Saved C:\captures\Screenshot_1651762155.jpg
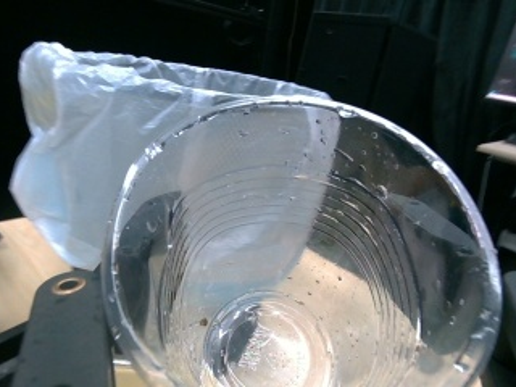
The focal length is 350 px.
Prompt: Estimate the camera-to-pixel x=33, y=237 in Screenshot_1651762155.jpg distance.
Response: 50.4 centimeters

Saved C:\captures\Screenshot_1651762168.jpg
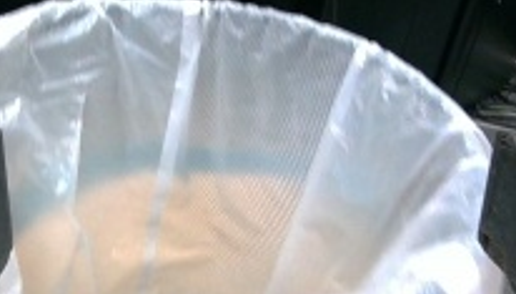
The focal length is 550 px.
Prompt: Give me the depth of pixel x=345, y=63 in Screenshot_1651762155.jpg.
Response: 167.6 centimeters

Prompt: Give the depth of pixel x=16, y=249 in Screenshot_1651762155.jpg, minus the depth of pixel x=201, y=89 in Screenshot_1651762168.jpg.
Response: 15.7 centimeters

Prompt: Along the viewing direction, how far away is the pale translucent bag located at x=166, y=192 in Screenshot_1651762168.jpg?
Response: 33.4 centimeters

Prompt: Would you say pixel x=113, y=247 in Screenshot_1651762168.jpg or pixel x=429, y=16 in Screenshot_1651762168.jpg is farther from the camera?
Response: pixel x=429, y=16 in Screenshot_1651762168.jpg

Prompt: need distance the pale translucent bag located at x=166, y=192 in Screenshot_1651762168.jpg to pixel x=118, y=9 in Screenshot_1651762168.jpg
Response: 11.4 centimeters

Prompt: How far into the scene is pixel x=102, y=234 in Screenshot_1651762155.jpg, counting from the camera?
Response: 21.6 centimeters

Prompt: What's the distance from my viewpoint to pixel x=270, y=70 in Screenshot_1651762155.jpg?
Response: 164.4 centimeters

